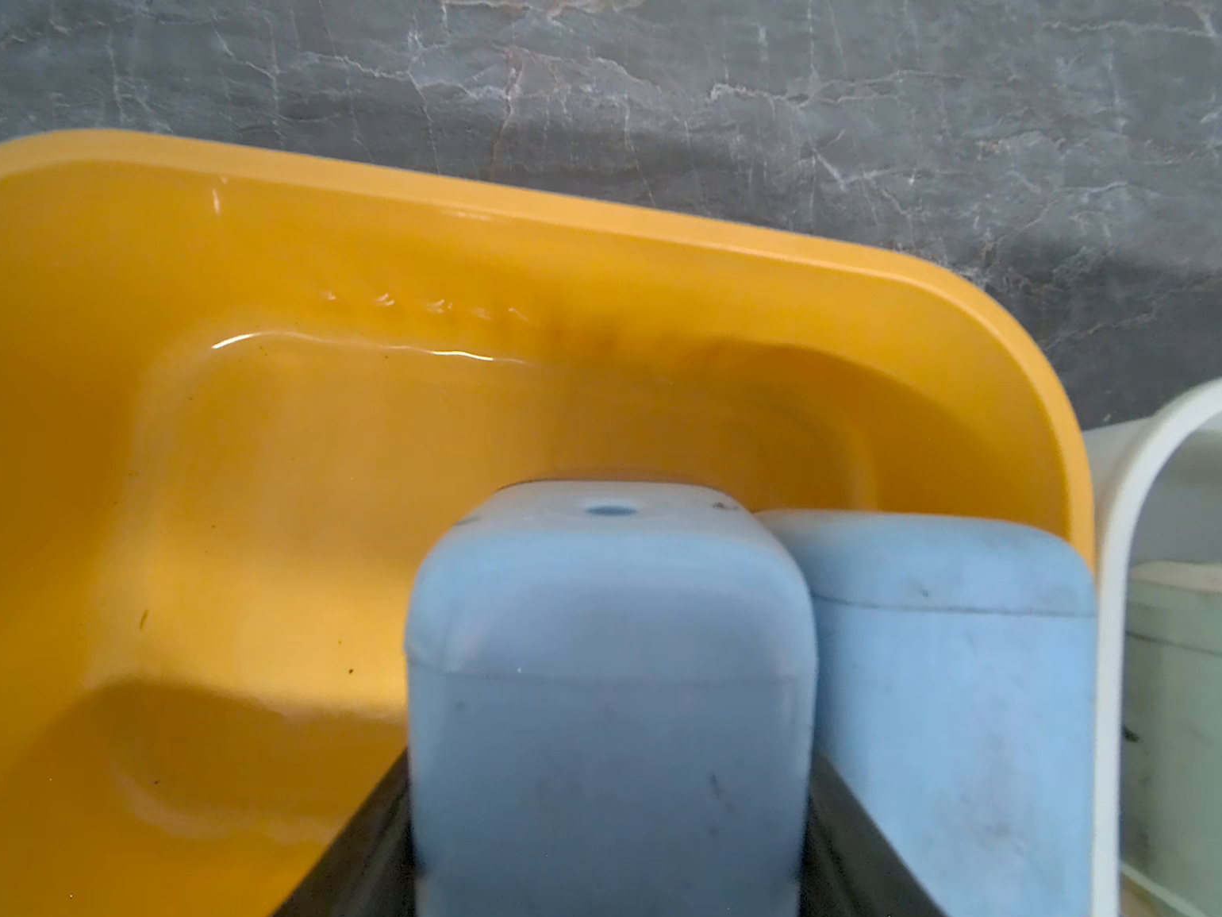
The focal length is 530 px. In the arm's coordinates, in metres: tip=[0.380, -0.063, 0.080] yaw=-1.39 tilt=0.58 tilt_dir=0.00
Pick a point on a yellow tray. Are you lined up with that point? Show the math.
Yellow tray: at (192, 368)
Spot straight below the gripper: (599, 763)
Error right in the image ≈ -0.107 m
Error up in the image ≈ 0.081 m
Image right, in the arm's axes = (cos(yaw), sin(yaw)) = (cos(-1.39), sin(-1.39)) = (0.180, -0.984)
Image up, in the arm's axes = (-sin(yaw), cos(yaw)) = (0.984, 0.180)
Move = error right × image right + error up × image up = -0.107 × (0.180, -0.984) + 0.081 × (0.984, 0.180) = (0.060, 0.120) m
New position = tip + move = (0.380, -0.063) + (0.060, 0.120) = (0.440, 0.057) m
Distance to move = √(0.060² + 0.120²) = 0.134 m
Lined up (within 0.02 m)? 0.134 ≥ 0.02, so no
